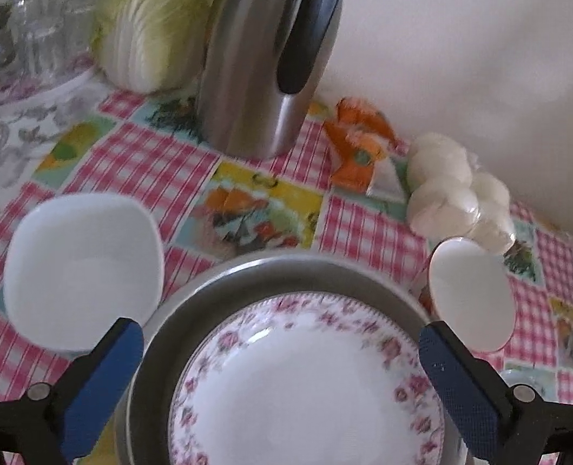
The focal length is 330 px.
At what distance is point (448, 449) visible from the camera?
0.594 feet

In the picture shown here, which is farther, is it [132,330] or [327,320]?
[327,320]

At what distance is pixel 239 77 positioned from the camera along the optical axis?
0.280 m

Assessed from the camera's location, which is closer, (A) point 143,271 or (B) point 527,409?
(B) point 527,409

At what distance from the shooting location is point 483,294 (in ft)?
0.890

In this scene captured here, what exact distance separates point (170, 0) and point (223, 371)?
1.063 feet

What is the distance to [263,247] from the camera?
29.4 centimetres

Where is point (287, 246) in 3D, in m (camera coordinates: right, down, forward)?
(0.001, 0.013, 0.303)

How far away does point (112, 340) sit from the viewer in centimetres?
8.3

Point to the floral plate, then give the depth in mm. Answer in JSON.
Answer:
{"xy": [304, 416], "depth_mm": 200}

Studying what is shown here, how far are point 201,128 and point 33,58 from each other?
24.9 cm

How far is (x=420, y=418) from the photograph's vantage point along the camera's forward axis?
0.656 feet

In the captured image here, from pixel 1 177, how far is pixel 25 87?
164 mm

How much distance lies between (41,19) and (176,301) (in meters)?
0.400

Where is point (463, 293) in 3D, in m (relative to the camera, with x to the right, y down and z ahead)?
(0.156, 0.054, 0.260)

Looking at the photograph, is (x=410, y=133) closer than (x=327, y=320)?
No

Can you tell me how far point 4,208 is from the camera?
233mm

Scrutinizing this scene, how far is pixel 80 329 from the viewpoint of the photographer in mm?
208
